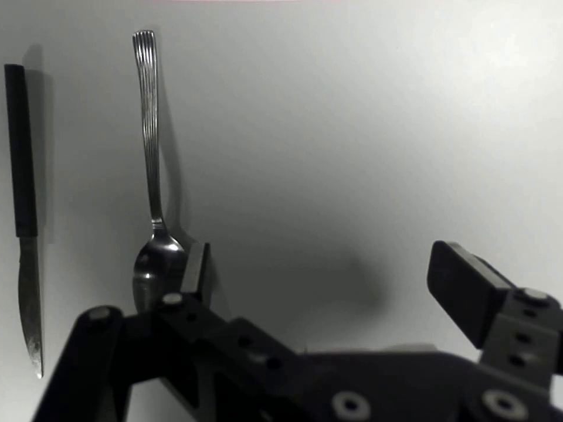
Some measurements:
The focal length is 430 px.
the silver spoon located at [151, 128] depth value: 254 mm
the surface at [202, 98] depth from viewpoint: 248 mm
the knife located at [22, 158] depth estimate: 265 mm
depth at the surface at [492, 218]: 237 mm
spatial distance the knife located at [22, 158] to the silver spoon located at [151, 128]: 90 mm
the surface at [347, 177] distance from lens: 244 mm
